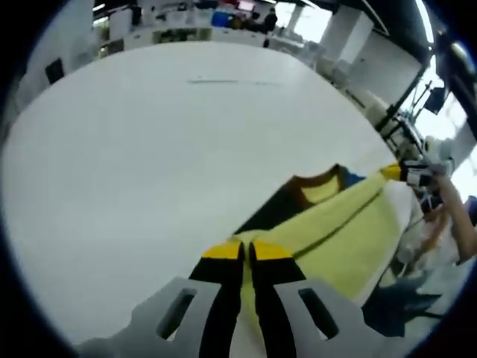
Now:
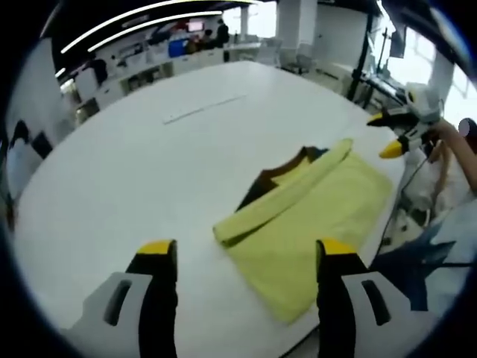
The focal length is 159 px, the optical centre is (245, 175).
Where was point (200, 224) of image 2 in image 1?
[203, 219]
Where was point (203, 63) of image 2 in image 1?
[242, 40]
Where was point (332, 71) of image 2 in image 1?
[362, 97]
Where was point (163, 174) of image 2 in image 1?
[172, 138]
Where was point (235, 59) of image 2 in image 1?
[274, 48]
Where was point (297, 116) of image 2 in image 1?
[333, 129]
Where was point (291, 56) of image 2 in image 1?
[328, 67]
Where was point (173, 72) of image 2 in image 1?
[209, 39]
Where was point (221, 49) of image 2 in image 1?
[264, 35]
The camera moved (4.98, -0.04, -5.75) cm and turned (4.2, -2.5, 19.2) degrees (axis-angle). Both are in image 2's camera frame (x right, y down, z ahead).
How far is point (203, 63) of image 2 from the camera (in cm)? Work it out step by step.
Same point in image 1: (242, 40)
Lens distortion: too large to triangulate
Depth by eye ≈ 182.7 cm
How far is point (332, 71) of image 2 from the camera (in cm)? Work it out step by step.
Same point in image 1: (362, 97)
Lens distortion: too large to triangulate
Depth by eye ≈ 310.3 cm
